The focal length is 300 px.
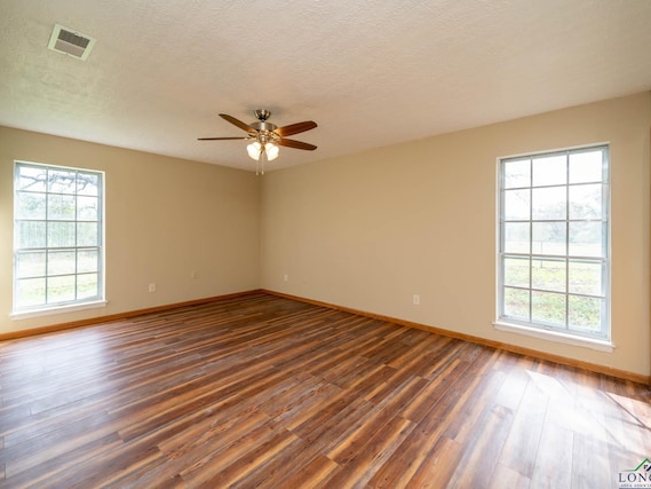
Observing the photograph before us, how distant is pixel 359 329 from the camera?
420cm

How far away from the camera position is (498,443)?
192 centimetres

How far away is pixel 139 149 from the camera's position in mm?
4817

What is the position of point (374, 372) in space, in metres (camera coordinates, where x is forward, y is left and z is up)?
(2.90, -0.48, -1.24)

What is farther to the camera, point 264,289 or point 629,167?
point 264,289

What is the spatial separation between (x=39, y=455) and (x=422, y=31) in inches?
140

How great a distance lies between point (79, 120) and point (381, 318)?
4686 mm

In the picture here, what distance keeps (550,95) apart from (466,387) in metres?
2.81

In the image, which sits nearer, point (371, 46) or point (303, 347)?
point (371, 46)

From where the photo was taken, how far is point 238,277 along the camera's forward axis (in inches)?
249

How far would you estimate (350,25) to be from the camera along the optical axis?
1900mm

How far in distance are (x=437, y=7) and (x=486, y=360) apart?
124 inches

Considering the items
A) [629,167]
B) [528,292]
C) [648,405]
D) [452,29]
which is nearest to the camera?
[452,29]

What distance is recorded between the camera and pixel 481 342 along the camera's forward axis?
363 cm

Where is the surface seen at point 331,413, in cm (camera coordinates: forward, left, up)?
(224, -4, -127)

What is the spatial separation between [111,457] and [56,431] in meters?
0.60

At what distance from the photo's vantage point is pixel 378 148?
4.65 metres

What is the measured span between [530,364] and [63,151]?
640 cm

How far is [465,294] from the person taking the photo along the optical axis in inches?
149

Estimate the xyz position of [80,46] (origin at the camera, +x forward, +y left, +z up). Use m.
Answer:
(2.13, 1.71, 1.38)

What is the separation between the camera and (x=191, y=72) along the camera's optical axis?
2.46 m

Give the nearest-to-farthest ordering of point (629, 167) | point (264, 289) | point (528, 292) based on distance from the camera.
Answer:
1. point (629, 167)
2. point (528, 292)
3. point (264, 289)
